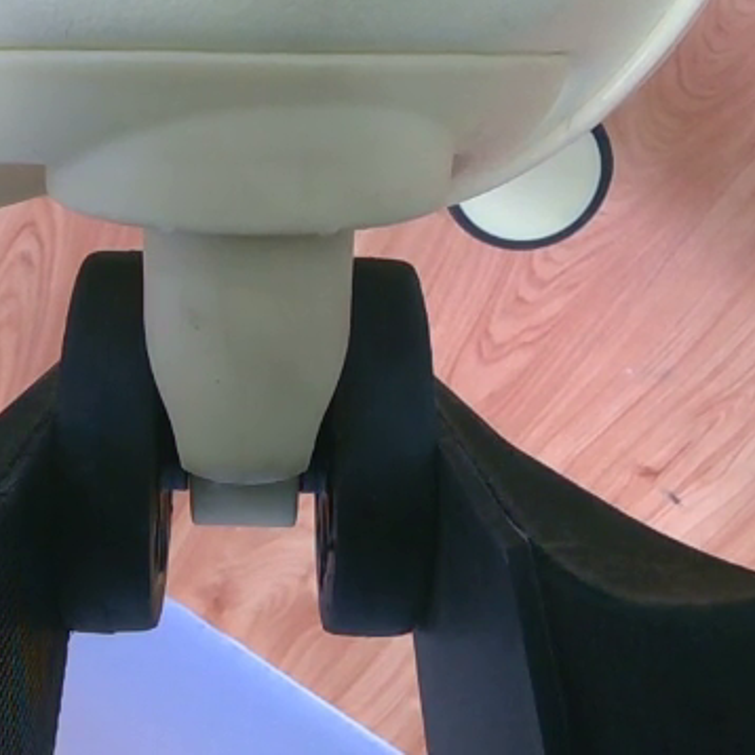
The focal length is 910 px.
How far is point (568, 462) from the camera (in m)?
0.38
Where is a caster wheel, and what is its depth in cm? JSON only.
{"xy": [374, 475], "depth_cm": 10.6}
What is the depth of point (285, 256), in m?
0.09
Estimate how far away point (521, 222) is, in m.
0.29
